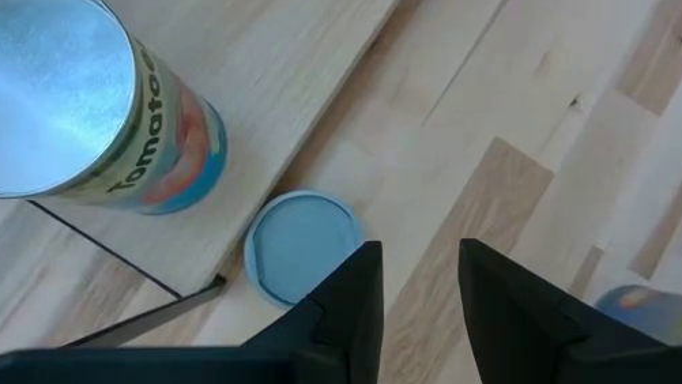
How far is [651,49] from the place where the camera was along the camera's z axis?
28.5cm

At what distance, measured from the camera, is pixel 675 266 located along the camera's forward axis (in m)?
0.270

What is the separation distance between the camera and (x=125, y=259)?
0.230m

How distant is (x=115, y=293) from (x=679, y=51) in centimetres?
40.3

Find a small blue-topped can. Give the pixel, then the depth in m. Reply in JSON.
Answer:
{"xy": [301, 247], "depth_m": 0.249}

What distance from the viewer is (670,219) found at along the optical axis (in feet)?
0.896

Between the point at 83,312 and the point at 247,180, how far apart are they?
132 millimetres

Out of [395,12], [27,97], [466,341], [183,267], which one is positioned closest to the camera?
[27,97]

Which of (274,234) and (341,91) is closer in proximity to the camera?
(274,234)

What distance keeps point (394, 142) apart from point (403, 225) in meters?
0.053

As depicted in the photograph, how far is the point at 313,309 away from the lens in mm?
71

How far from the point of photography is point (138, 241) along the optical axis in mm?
230

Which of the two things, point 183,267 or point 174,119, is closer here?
point 174,119

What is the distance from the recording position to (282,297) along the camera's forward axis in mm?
246

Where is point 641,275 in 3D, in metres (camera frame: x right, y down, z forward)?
(0.195, 0.055, 0.269)

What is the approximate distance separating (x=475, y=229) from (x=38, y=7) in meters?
0.236

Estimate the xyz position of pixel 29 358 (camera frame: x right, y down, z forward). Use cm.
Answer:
(-2.5, 1.4, 3.8)

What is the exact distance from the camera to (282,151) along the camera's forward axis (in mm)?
234
